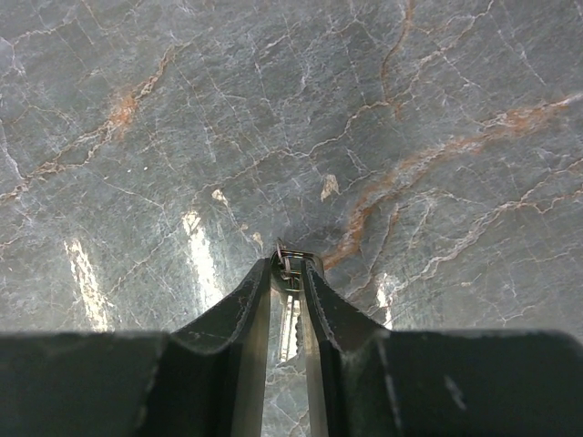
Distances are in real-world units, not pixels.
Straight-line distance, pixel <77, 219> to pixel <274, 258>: 95 millimeters.
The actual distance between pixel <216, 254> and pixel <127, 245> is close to 43 millimeters.
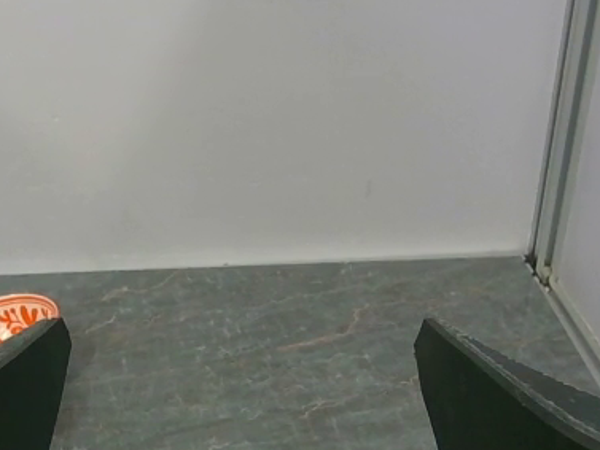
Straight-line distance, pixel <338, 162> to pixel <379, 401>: 302 millimeters.
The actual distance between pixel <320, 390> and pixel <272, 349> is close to 77 millimeters.
